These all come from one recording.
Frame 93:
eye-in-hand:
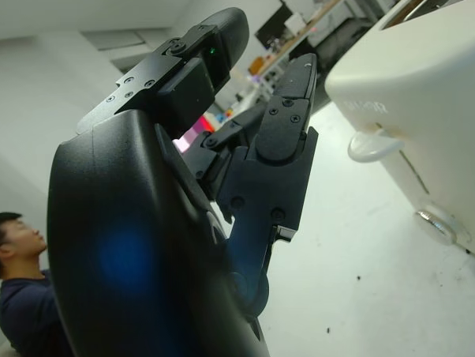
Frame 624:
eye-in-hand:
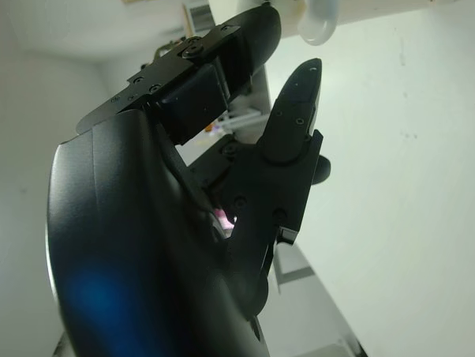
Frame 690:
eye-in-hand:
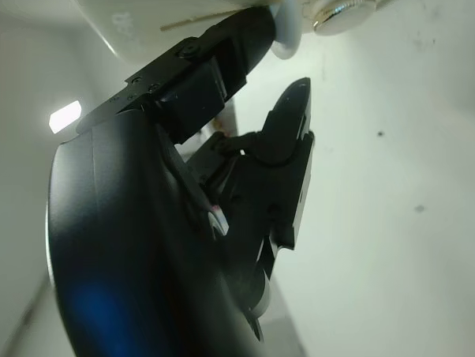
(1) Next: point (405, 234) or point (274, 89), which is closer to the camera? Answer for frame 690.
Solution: point (405, 234)
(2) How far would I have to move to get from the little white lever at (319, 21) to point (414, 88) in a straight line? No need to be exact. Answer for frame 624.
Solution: 18 cm
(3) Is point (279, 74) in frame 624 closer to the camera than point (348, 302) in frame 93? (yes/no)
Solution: no
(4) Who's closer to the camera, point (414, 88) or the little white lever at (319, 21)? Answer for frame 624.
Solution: the little white lever at (319, 21)
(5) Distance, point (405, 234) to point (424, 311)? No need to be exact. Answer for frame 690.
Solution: 6 cm
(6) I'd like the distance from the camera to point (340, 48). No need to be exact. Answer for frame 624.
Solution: 31 cm
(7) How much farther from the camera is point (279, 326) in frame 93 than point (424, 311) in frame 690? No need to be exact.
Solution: 11 cm
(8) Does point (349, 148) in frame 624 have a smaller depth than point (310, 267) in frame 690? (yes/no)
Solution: no
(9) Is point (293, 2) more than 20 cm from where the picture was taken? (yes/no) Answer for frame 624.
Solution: no
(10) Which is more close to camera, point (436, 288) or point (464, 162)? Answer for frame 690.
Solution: point (464, 162)
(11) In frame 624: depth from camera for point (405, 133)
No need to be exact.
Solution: 25 cm
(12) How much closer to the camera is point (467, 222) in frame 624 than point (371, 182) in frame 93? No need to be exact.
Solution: 10 cm
